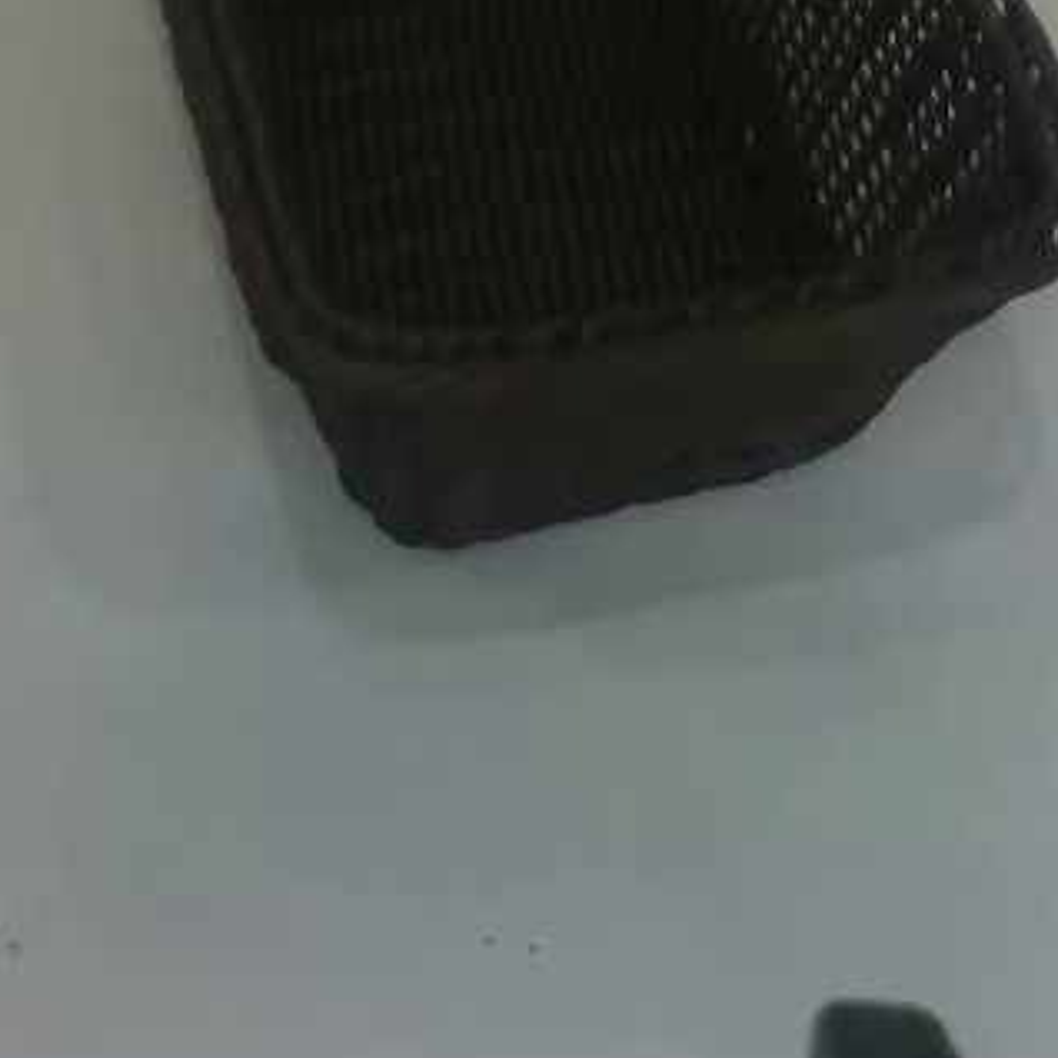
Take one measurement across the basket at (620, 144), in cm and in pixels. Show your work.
Physical size ≈ 19.7 cm
Opposite edges: (218, 205), (1033, 19)
Apparent size = √((1033 − 218)² + (205 − 19)²) = 836 px
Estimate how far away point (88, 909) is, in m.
0.47
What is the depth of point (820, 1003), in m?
0.46
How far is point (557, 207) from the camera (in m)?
0.57
